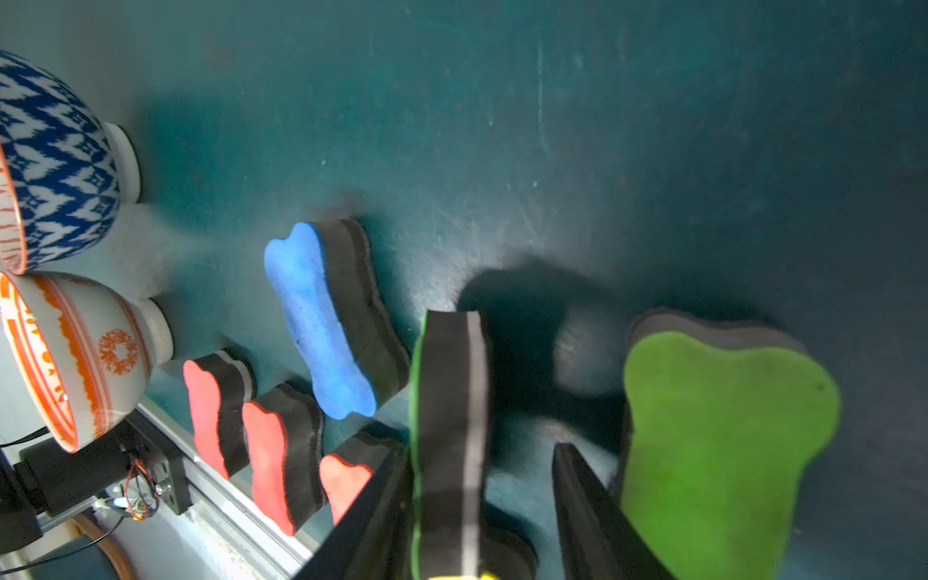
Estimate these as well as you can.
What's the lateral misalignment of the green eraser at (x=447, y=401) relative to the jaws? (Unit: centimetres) left by 1
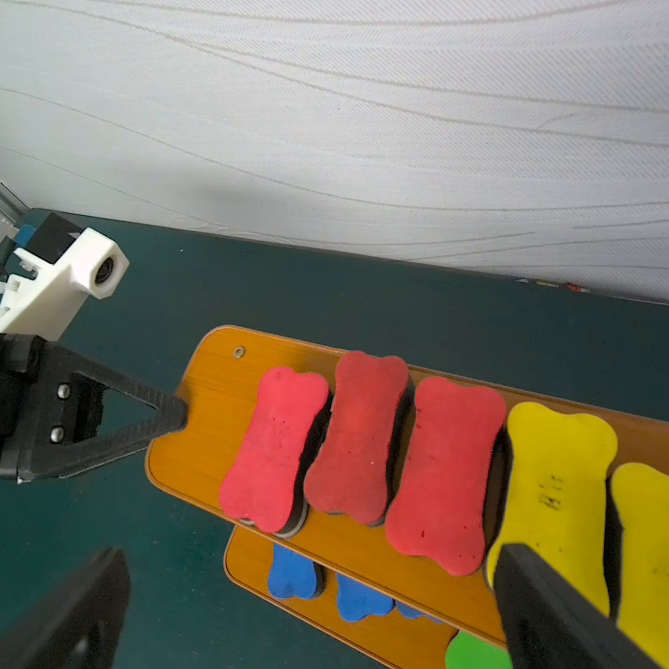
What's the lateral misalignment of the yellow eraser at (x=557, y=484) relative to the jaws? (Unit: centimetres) right by 9
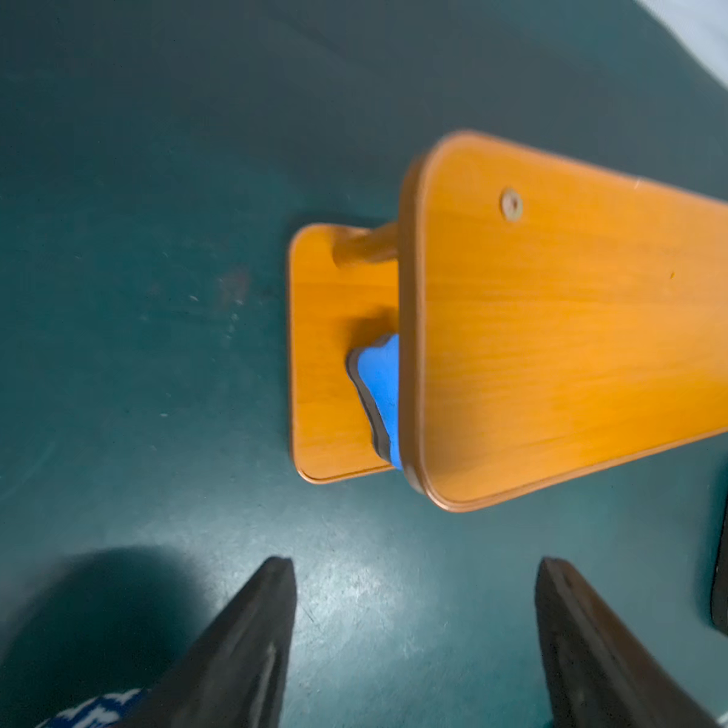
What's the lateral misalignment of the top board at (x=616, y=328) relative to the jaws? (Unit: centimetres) right by 7
